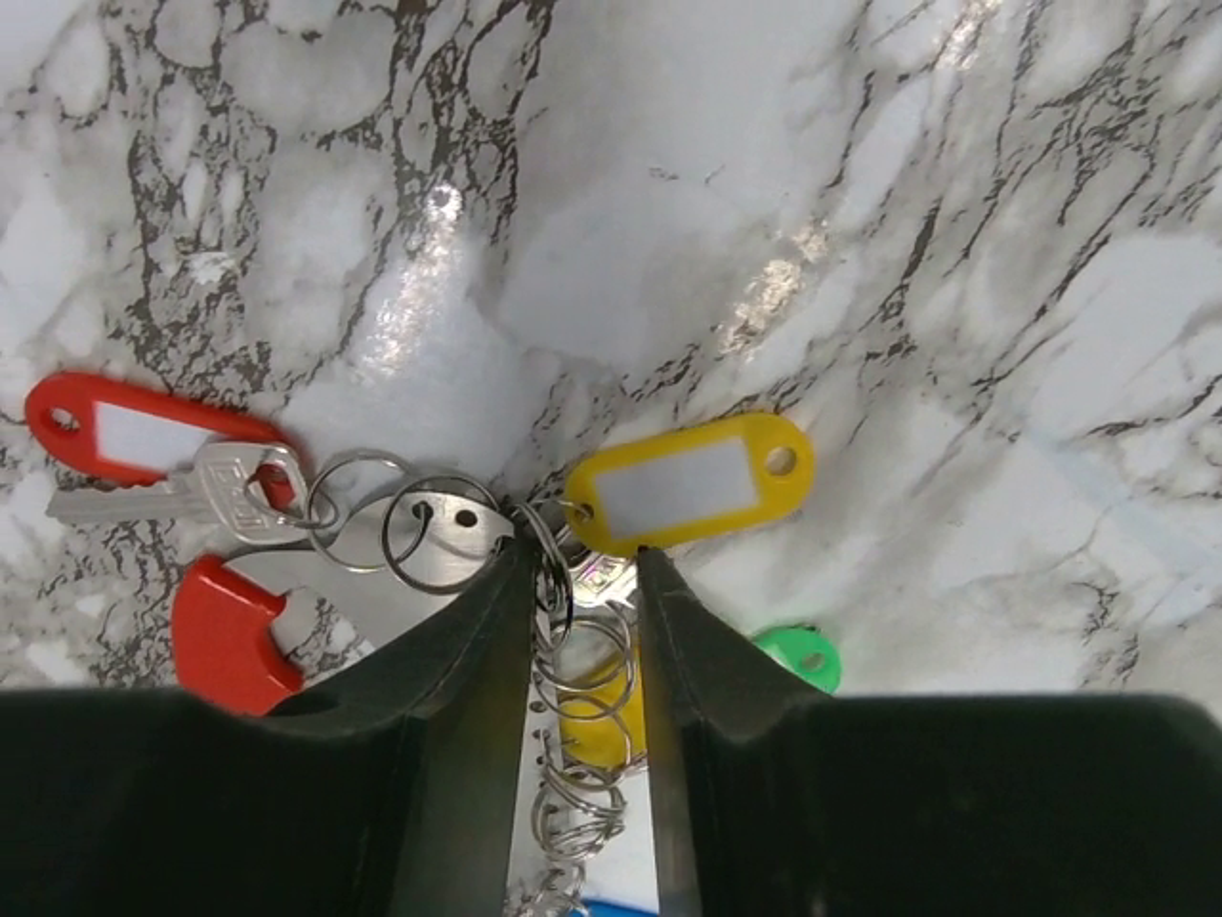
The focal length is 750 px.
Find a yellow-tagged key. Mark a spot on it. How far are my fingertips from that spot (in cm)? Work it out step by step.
Where the fingertips would meet: at (584, 562), depth ≈ 14.9 cm
Yellow-tagged key: at (736, 472), depth ≈ 14.7 cm
Forward = object depth - fingertip depth = 14.7 - 14.9 = -0.2 cm
Right of the fingertips ≈ 3.0 cm
Down from the fingertips ≈ -1.8 cm
Straight-line distance = √(forward² + right² + down²) = √((-0.2)² + 3.0² + (-1.8)²) = 3.5 cm
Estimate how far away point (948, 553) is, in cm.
16.1
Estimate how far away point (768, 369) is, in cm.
13.6
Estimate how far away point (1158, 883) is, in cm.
2.9
